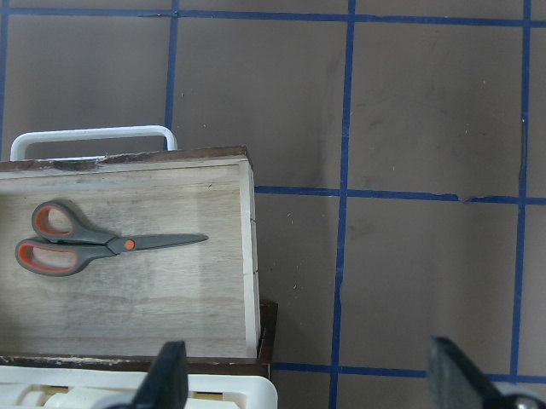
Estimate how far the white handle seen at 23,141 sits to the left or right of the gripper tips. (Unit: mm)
Left 268 millimetres.
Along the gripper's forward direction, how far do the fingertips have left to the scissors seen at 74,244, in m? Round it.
0.26 metres.
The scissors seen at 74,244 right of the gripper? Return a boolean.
False
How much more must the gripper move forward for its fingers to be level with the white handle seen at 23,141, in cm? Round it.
25 centimetres.
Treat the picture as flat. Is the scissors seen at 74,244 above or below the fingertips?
Above.
